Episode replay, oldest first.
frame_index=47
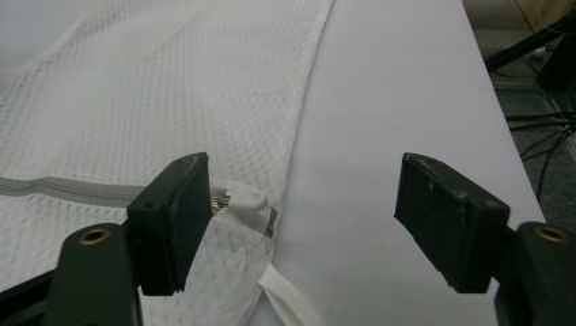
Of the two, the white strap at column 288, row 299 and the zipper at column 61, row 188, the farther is the zipper.
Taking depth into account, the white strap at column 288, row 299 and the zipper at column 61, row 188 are 163 millimetres apart.
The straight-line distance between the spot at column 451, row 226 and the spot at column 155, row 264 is 76 millimetres.
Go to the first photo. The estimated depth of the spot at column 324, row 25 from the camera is 294 millimetres.
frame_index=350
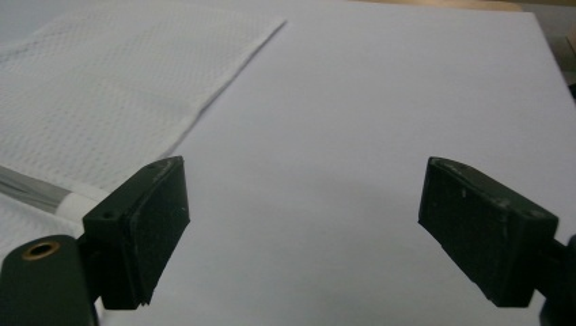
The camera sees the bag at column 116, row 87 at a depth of 283 millimetres.
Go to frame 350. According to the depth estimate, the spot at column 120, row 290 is 67 millimetres from the camera.
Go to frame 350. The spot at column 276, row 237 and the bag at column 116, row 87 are 230 millimetres apart.
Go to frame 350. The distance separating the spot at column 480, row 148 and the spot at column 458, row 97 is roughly 57 millimetres.
